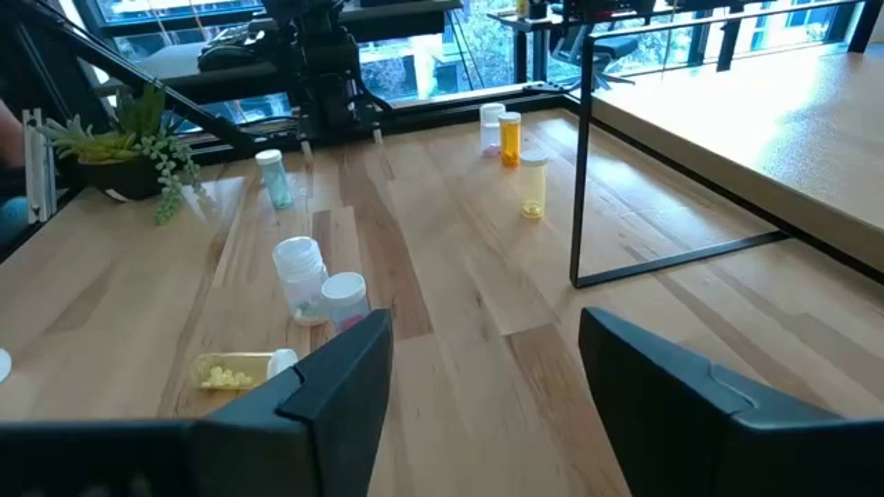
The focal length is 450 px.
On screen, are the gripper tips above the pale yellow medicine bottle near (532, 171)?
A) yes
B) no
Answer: B
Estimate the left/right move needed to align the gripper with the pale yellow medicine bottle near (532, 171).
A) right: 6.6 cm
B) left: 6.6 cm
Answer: A
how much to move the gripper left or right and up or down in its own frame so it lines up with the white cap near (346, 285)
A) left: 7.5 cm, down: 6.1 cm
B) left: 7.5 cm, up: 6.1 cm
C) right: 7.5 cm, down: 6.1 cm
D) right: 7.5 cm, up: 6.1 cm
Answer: A
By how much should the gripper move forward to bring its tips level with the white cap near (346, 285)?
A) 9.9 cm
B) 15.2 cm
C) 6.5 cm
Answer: B
